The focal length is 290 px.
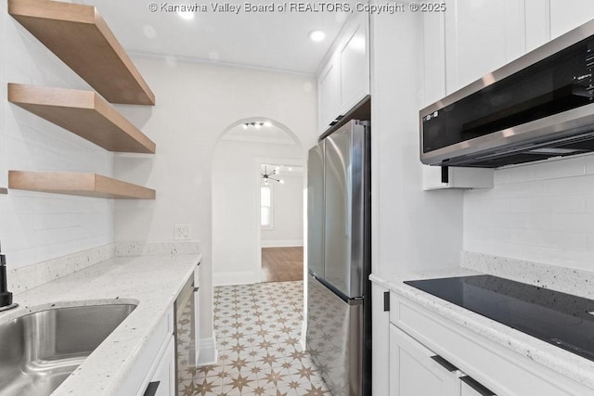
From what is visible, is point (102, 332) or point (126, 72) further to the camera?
point (126, 72)

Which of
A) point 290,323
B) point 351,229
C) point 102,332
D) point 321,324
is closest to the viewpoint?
point 102,332

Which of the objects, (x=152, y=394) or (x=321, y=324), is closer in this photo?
(x=152, y=394)

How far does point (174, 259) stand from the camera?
2.04m

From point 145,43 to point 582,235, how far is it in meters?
2.77

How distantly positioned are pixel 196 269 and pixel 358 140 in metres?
1.46

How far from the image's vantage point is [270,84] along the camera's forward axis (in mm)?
2514

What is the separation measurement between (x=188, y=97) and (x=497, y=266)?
7.89 ft

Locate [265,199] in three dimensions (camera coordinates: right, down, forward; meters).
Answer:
(-0.99, 0.06, 9.14)

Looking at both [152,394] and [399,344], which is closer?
[152,394]

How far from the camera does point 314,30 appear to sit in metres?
1.97

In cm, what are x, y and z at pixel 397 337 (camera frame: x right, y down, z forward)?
(47, 66, 135)

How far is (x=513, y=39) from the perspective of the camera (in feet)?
3.67

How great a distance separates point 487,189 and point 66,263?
90.5 inches

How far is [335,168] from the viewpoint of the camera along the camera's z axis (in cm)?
179

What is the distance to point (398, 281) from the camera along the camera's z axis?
55.1 inches

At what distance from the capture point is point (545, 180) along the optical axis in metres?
1.29

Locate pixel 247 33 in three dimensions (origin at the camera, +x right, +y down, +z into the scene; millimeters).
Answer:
(-346, -1146, 2002)

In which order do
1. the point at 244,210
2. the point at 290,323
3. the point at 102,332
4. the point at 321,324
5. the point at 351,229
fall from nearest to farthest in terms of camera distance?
the point at 102,332 < the point at 351,229 < the point at 321,324 < the point at 290,323 < the point at 244,210

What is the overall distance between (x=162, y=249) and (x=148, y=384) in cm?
147

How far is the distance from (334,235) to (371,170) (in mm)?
470

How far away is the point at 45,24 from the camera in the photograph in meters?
1.24

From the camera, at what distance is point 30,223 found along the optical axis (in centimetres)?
128
